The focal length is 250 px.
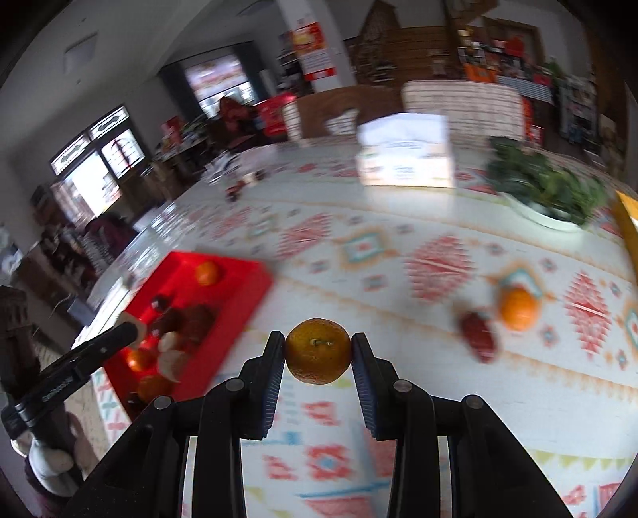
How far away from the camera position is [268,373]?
0.086 metres

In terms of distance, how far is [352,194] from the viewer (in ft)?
1.233

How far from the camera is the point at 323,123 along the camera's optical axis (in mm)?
822

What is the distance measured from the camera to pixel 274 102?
2.277 metres

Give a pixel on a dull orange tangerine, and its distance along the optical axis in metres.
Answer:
(318, 350), 0.105 metres

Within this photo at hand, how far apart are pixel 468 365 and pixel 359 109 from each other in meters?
0.869

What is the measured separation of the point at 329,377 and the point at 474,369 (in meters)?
0.130

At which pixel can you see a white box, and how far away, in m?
[404, 160], 0.311 m

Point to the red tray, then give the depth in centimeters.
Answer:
[235,314], 24.2 centimeters

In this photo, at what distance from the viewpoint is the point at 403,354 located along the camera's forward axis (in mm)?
185

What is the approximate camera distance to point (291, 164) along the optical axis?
574 mm

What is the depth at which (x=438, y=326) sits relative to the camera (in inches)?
7.47

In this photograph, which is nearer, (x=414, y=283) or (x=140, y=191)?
(x=414, y=283)

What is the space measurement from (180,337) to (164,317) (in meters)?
0.042

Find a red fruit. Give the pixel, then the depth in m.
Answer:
(478, 336), 0.167 m

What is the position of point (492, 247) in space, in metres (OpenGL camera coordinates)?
(0.198, 0.031, -0.220)

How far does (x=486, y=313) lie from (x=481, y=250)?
0.082 metres

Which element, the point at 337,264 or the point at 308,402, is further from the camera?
the point at 337,264

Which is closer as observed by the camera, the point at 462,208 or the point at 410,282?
the point at 410,282

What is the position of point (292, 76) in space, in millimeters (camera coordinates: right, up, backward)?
(-264, 2340, -2172)

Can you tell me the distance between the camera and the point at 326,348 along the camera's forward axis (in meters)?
0.105
